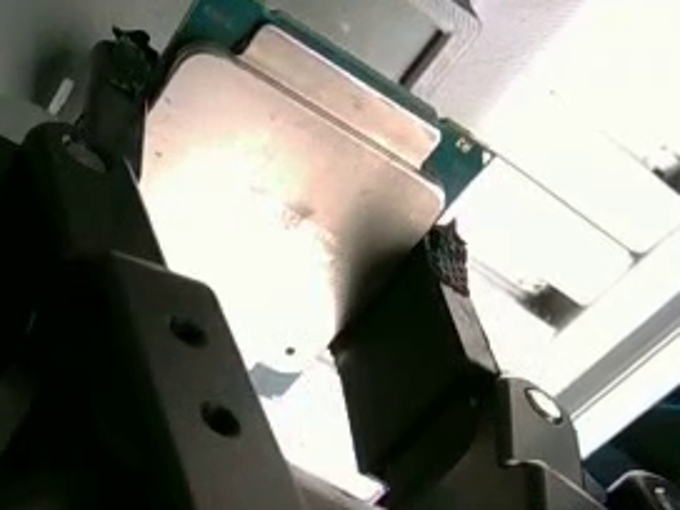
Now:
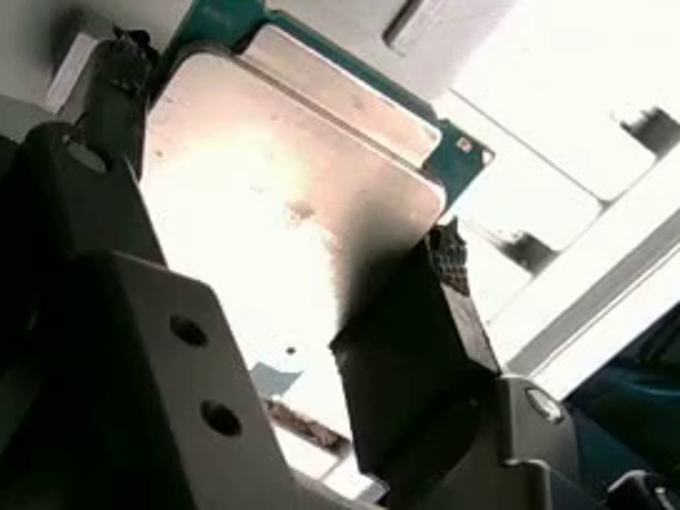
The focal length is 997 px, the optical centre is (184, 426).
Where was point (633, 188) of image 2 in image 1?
[668, 240]
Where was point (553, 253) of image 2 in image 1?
[579, 307]
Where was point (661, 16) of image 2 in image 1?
out of view
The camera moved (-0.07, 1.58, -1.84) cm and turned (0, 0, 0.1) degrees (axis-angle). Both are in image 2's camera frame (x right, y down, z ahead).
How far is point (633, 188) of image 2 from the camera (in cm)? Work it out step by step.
Same point in image 1: (668, 240)
Lens distortion: small
With the camera's turn undone = (668, 240) rotated by (0, 0, -0.1) degrees = (668, 239)
Disparity in y = 239 - 188 = 51 px
Pixels from centre = 239 - 426 = -187 px
Depth = (focal length * move down - pixels from centre * move ahead) / disparity = (997 * 1.58 - (-187) * (-1.84)) / 51 = (1575.26 - 344.08) / 51 = 1231.18 / 51 = 24.1 cm
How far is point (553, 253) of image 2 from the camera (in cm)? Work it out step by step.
Same point in image 1: (579, 307)
Lens distortion: small
With the camera's turn undone = (579, 307) rotated by (0, 0, -0.1) degrees = (579, 306)
Disparity in y = 306 - 253 = 53 px
Pixels from centre = 306 - 426 = -120 px
Depth = (focal length * move down - pixels from centre * move ahead) / disparity = (997 * 1.58 - (-120) * (-1.84)) / 53 = (1575.26 - 220.8) / 53 = 1354.46 / 53 = 25.6 cm
